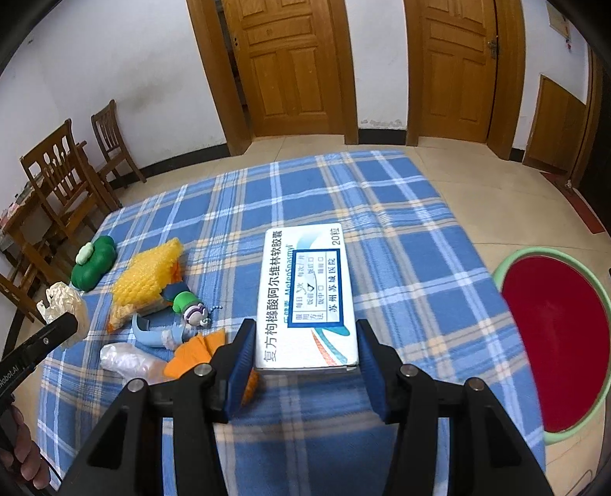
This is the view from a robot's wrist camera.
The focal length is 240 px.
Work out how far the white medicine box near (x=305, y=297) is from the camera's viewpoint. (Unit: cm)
11.8 centimetres.

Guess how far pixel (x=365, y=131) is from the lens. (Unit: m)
1.496 metres.

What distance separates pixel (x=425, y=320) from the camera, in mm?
150 millimetres.

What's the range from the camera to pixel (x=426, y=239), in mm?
202 millimetres.

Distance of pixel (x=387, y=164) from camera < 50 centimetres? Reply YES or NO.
YES.

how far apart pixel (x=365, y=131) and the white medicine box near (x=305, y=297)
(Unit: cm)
167.0 centimetres.

